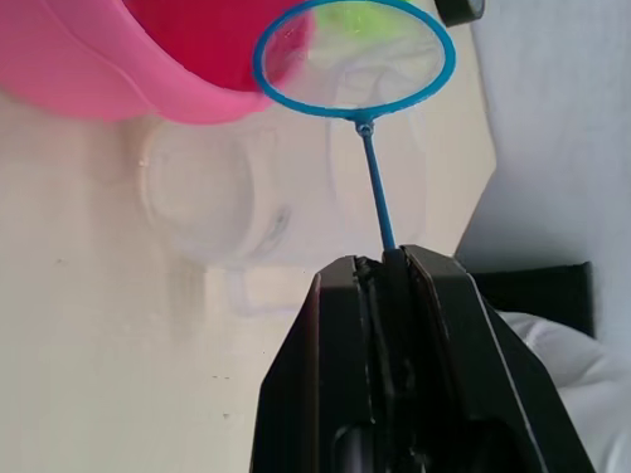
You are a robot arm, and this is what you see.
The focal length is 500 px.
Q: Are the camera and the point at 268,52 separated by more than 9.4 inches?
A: no
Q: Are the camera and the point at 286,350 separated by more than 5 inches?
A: no
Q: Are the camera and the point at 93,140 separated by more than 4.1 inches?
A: yes
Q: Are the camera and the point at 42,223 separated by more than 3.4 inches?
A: yes
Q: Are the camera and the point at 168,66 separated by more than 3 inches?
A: yes
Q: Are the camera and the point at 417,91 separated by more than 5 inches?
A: yes
